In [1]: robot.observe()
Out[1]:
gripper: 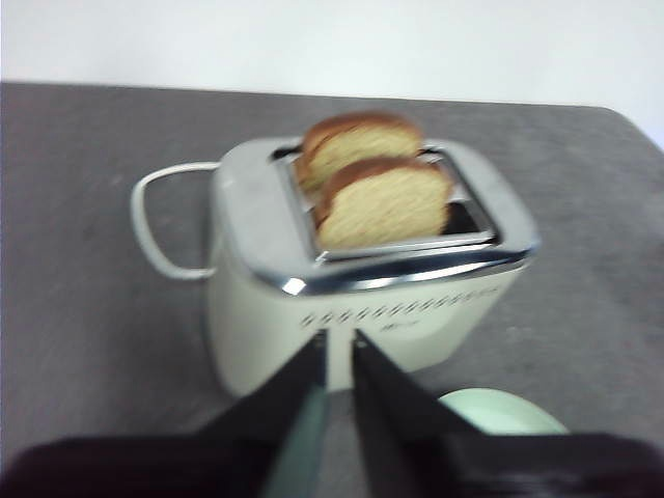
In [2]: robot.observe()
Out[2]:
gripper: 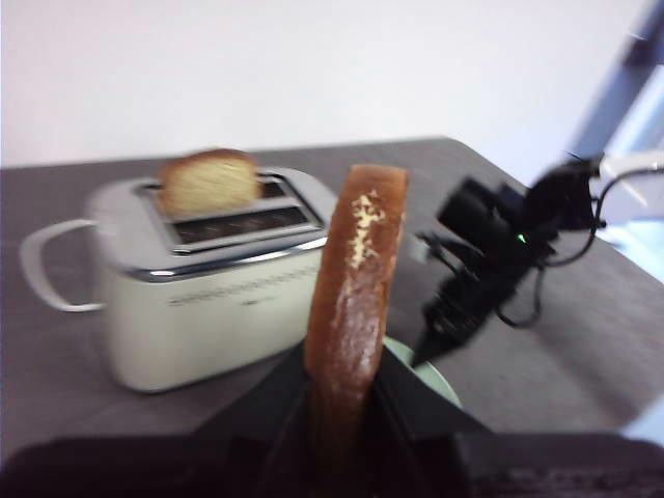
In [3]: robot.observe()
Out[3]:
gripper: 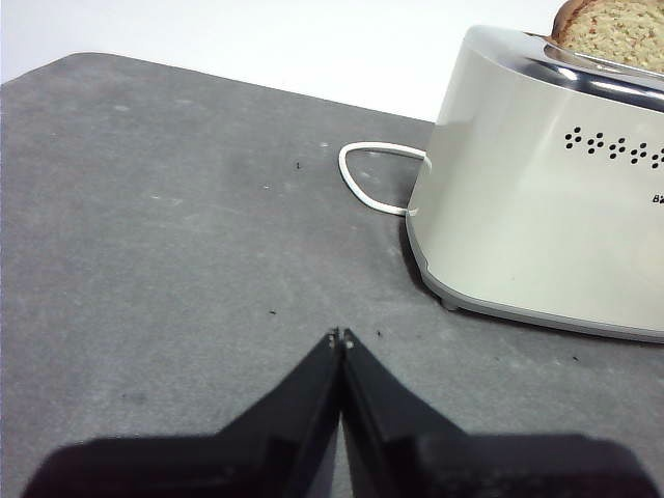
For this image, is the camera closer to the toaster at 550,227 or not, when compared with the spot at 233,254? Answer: yep
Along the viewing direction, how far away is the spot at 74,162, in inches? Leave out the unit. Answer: 17
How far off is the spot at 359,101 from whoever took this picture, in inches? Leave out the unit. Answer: 30
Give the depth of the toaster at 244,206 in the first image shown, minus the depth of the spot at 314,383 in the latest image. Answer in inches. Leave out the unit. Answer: 9
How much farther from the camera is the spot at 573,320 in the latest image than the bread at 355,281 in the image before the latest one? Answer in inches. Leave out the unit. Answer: 10
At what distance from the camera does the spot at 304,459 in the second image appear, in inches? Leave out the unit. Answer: 4
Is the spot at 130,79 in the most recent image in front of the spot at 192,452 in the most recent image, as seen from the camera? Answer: nope
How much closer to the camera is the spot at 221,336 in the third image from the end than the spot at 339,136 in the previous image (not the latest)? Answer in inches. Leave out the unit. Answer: 27
